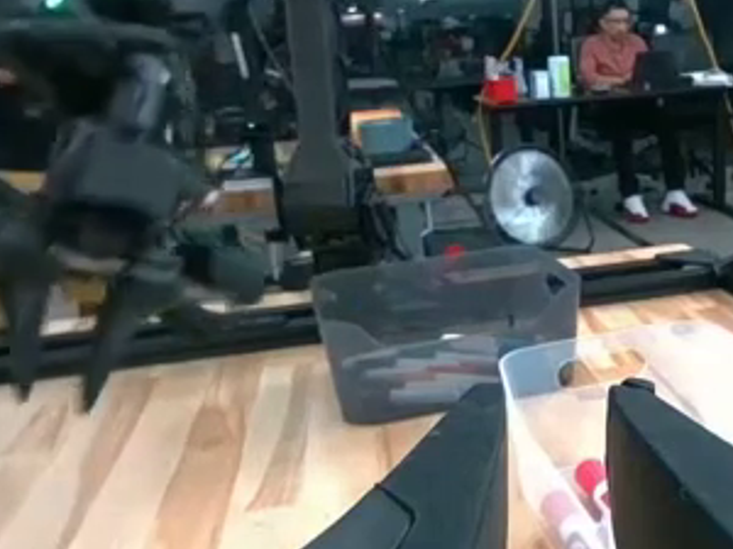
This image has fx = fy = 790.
<question>Give me the range from the camera to pixel column 426, row 286. (in m) Roughly is fine. Leave out the unit.</question>
<answer>0.6</answer>
<question>Tell me how far into the scene pixel column 463, row 32 sits, measured from the camera. (in m) Roughly is fine. Leave out the unit.</question>
<answer>3.9</answer>
<question>Give the depth of pixel column 660, row 54 relative to the camera. (in m) Roughly is fine. Leave out the unit.</question>
<answer>3.6</answer>
<question>Between pixel column 426, row 286 and pixel column 313, row 69, how far is it? (in m) Roughly is fine. Leave out the unit.</question>
<answer>0.2</answer>
